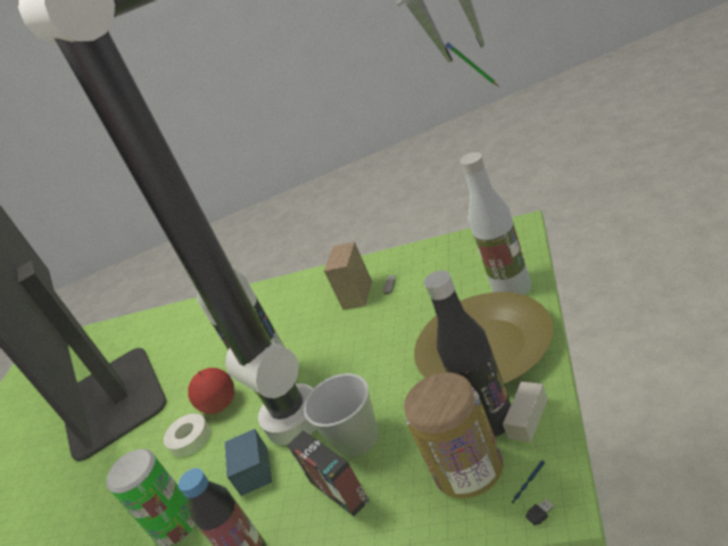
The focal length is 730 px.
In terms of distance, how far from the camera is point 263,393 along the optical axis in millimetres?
955

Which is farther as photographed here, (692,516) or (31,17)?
(692,516)

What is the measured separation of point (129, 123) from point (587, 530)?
64.2 cm

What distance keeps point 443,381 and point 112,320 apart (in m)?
0.905

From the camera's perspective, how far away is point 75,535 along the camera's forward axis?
1031 mm

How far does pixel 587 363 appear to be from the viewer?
1.987 metres

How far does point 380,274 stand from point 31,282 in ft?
1.825

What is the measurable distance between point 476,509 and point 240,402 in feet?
1.463

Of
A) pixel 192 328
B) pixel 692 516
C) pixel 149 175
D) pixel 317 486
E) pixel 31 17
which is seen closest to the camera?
pixel 31 17

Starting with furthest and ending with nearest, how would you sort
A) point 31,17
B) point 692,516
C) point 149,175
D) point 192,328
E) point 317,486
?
point 692,516 → point 192,328 → point 317,486 → point 149,175 → point 31,17

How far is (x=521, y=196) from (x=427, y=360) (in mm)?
1852

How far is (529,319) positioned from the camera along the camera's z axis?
103.1 centimetres

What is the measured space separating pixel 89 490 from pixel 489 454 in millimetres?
629

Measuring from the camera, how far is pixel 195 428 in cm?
109.3

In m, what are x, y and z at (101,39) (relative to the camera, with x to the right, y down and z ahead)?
(-0.265, -0.236, 0.741)

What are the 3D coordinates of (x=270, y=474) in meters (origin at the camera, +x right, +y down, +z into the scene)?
(-0.125, 0.270, 0.980)

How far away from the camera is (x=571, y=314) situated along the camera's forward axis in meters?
2.161

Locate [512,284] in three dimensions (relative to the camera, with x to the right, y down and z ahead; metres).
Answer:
(0.218, 0.018, 1.079)

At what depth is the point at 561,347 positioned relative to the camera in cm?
98.1

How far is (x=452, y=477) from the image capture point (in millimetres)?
819

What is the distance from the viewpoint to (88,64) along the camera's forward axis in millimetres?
742

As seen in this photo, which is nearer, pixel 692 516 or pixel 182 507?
pixel 182 507

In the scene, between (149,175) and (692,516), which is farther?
(692,516)
